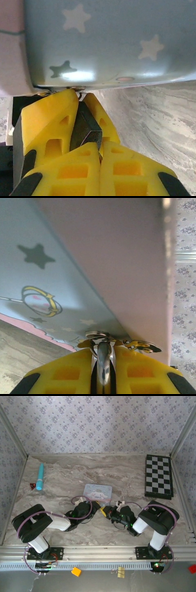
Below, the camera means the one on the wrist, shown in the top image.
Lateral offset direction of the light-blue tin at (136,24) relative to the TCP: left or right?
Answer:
right
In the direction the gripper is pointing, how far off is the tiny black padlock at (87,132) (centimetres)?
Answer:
0.6 centimetres
